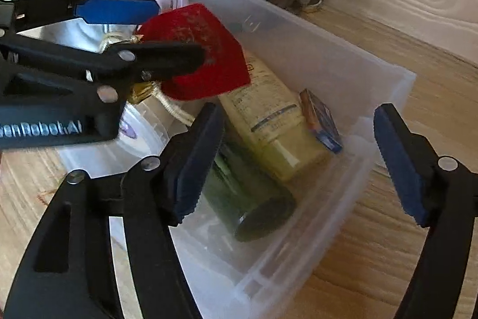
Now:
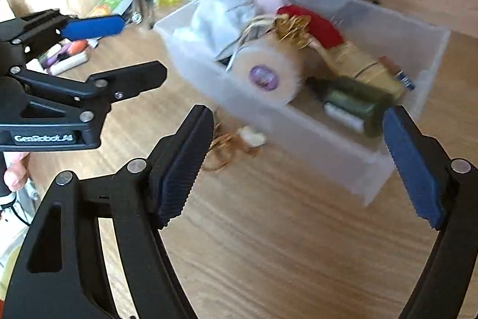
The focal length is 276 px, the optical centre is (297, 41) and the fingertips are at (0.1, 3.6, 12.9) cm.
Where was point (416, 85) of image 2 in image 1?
[347, 145]
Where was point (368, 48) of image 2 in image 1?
[289, 72]
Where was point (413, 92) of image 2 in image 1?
[340, 156]
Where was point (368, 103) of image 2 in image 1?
[245, 203]
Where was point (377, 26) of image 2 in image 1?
[300, 47]
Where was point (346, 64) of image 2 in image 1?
[243, 103]
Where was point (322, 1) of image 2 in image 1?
out of view
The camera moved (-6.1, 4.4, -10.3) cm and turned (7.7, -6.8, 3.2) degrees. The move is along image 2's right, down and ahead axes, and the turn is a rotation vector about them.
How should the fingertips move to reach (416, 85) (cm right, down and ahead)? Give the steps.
Same point in image 1: (347, 145)
Lens distortion: noticeable, but triangulation still works here
Corrected for the turn = (347, 145) rotated by (-7.7, 6.8, -3.2) degrees = (394, 190)
Parallax in y = 190 - 85 = 105 px
Pixels from centre = 190 - 41 = 149 px
Depth = (focal length * move down - pixels from centre * move ahead) / parallax = (276 * 4.4 - 149 * (-10.3)) / 105 = (1214.4 - (-1534.7)) / 105 = 2749.1 / 105 = 26.2 cm
Right of the camera ~ 12.2 cm
Down from the camera ~ 4.5 cm
Offset = (right, down, depth) - fingertips = (12.2, 4.5, 26.2) - (0.1, 3.6, 12.9) = (12.1, 0.9, 13.3) cm
Between the fingers? no
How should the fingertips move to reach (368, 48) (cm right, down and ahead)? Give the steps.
Same point in image 1: (289, 72)
Lens distortion: small
Corrected for the turn = (289, 72) rotated by (-7.7, 6.8, -3.2) degrees = (325, 110)
Parallax in y = 110 - 48 = 62 px
Pixels from centre = 110 - 41 = 69 px
Depth = (focal length * move down - pixels from centre * move ahead) / parallax = (276 * 4.4 - 69 * (-10.3)) / 62 = (1214.4 - (-710.7)) / 62 = 1925.1 / 62 = 31.0 cm
Right of the camera ~ 8.2 cm
Down from the camera ~ 0.9 cm
Offset = (right, down, depth) - fingertips = (8.2, 0.9, 31.0) - (0.1, 3.6, 12.9) = (8.1, -2.7, 18.1) cm
Between the fingers? no
